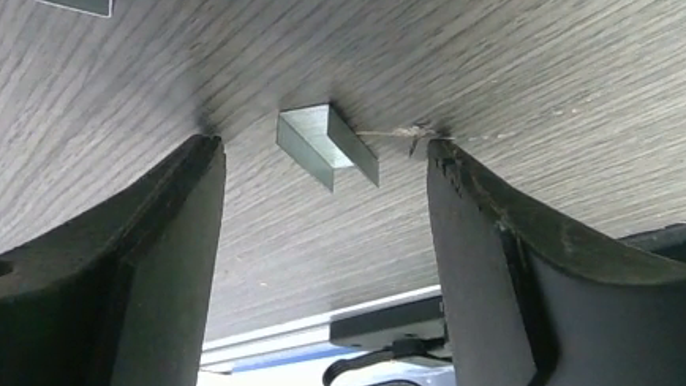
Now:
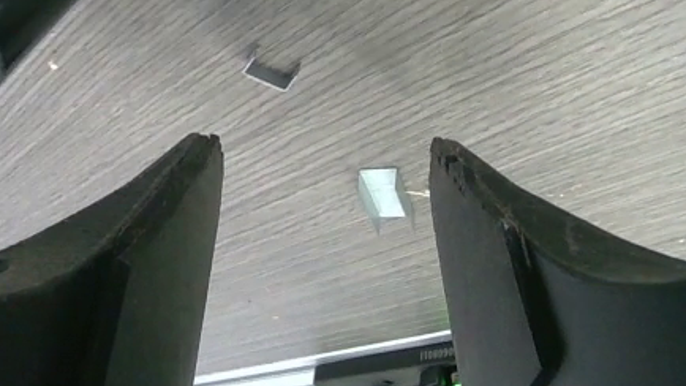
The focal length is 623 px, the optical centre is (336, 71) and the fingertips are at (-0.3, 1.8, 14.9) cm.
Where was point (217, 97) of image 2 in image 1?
[38, 40]
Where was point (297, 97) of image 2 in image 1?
[143, 24]
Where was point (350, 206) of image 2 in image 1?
[289, 160]
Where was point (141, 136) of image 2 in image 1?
out of view
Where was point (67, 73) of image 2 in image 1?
out of view
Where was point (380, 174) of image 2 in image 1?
[309, 115]
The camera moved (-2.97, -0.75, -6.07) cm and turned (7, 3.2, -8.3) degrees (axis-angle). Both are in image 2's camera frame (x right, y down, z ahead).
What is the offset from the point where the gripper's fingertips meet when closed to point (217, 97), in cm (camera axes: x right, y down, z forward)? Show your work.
In image 1: (38, 40)
Lens distortion: small
Without the rotation = (38, 40) rotated by (-7, -3.2, 8.3) degrees = (-3, 70)
Parallax in x = -3 - 217 = -220 px
Pixels from centre = -3 - 336 = -339 px
Depth = (focal length * move right - pixels from centre * move ahead) / parallax = (623 * (-2.97) - (-339) * (-6.07)) / (-220) = (-1850.31 - 2057.73) / (-220) = -3908.04 / (-220) = 17.8 cm
Right of the camera = (x - centre x) * depth / focal length = (217 - 336) * 17.8 / 623 = -3.4 cm
Down from the camera = (y - centre y) * depth / focal length = (97 - 71) * 17.8 / 623 = 0.7 cm
Offset = (right, down, depth) - fingertips = (-3.4, 0.7, 17.8) - (-0.3, 1.8, 14.9) = (-3.1, -1.1, 2.9) cm
Between the fingers? no
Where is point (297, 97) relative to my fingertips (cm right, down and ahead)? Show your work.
In image 1: (143, 24)
Lens distortion: small
Without the rotation = (143, 24) rotated by (-7, -3.2, 8.3) degrees = (109, 69)
Parallax in x = 109 - 297 = -188 px
Pixels from centre = 109 - 336 = -227 px
Depth = (focal length * move right - pixels from centre * move ahead) / parallax = (623 * (-2.97) - (-227) * (-6.07)) / (-188) = (-1850.31 - 1377.89) / (-188) = -3228.2 / (-188) = 17.2 cm
Right of the camera = (x - centre x) * depth / focal length = (297 - 336) * 17.2 / 623 = -1.1 cm
Down from the camera = (y - centre y) * depth / focal length = (97 - 71) * 17.2 / 623 = 0.7 cm
Offset = (right, down, depth) - fingertips = (-1.1, 0.7, 17.2) - (-0.3, 1.8, 14.9) = (-0.8, -1.1, 2.3) cm
Between the fingers? no
